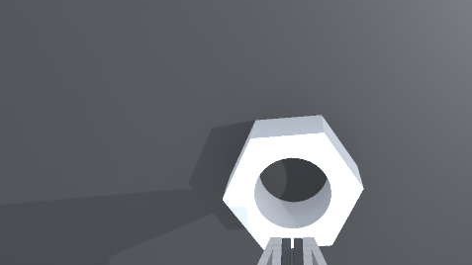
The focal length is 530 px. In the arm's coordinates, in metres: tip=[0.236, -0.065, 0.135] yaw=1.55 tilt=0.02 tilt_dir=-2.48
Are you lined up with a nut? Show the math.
Nut: at (282, 214)
Going straight down, the gripper lands at: (294, 182)
Gap right in the image ≈ -0.004 m
Gap up in the image ≈ -0.007 m
Image right, in the arm's axes = (cos(yaw), sin(yaw)) = (cos(1.55), sin(1.55)) = (0.021, 1.000)
Image up, in the arm's axes = (-sin(yaw), cos(yaw)) = (-1.000, 0.021)
Move = gap right · image right + gap up · image up = -0.004 · (0.021, 1.000) + (-0.007) · (-1.000, 0.021) = (0.007, -0.004) m
Target = tip + move = (0.236, -0.065) + (0.007, -0.004) = (0.243, -0.069) m
Distance to move = √(0.007² + (-0.004)²) = 0.008 m
Lined up (within 0.02 m)? 0.008 < 0.02, so yes
